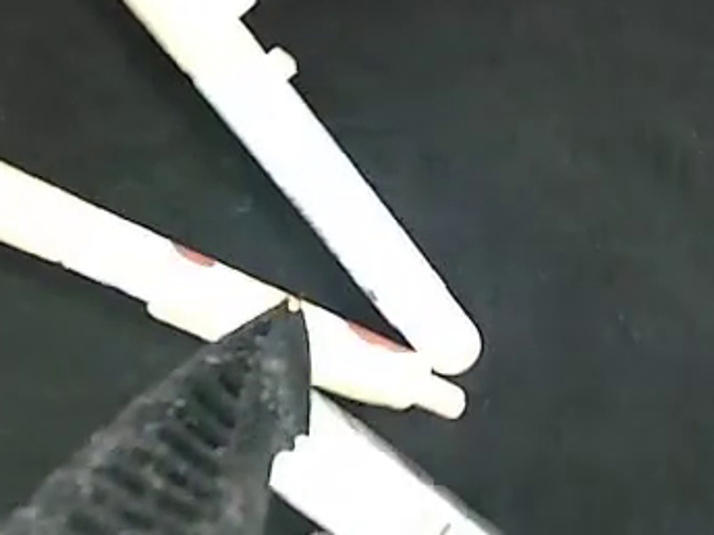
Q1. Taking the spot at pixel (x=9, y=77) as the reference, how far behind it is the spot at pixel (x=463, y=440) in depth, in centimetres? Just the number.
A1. 3.4

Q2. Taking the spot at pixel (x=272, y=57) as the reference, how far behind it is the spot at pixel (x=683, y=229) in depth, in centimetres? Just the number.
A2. 2.9

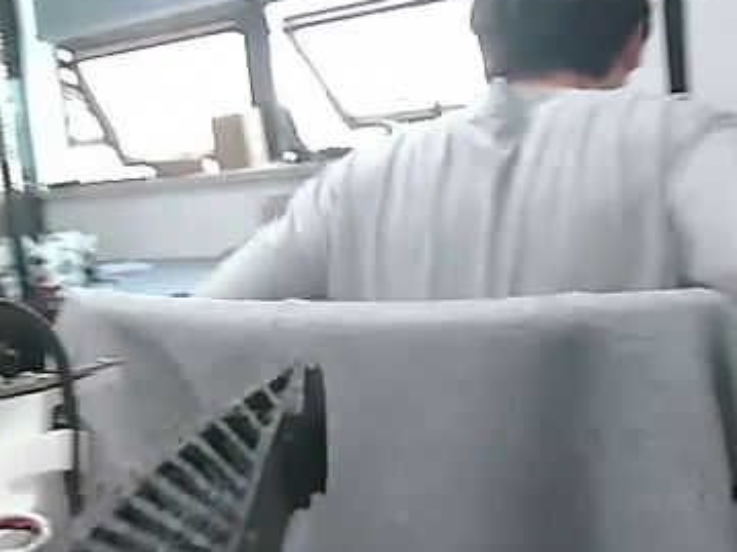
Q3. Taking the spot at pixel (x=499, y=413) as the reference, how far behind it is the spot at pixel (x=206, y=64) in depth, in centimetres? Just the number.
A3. 205.6

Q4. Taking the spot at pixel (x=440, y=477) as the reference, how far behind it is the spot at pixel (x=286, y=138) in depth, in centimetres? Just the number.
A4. 190.3

